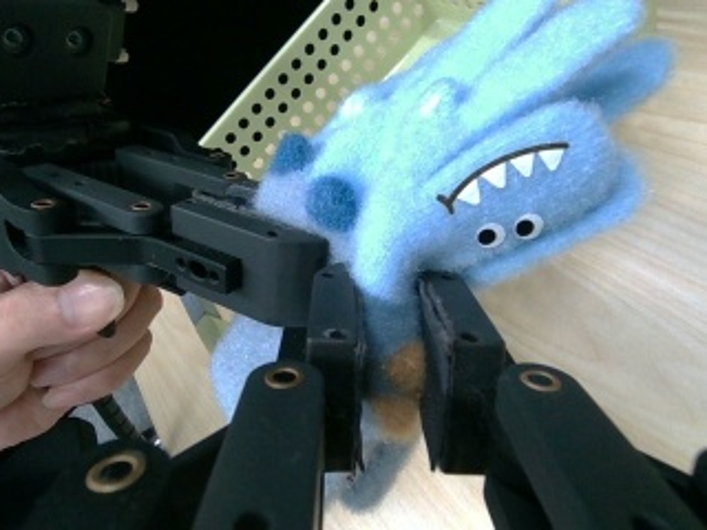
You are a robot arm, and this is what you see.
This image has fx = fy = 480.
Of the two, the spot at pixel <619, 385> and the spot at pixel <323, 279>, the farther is the spot at pixel <619, 385>.
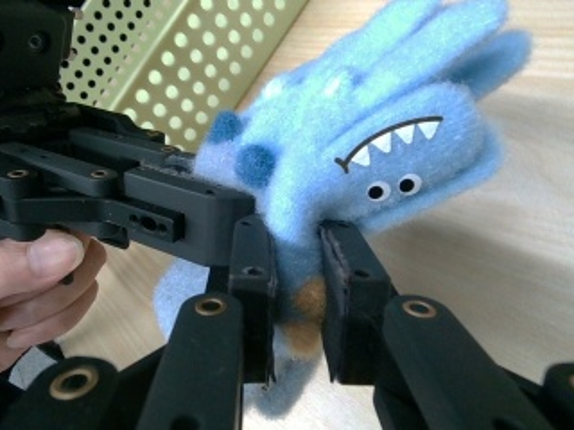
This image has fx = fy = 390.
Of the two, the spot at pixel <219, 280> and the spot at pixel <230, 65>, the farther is the spot at pixel <230, 65>.
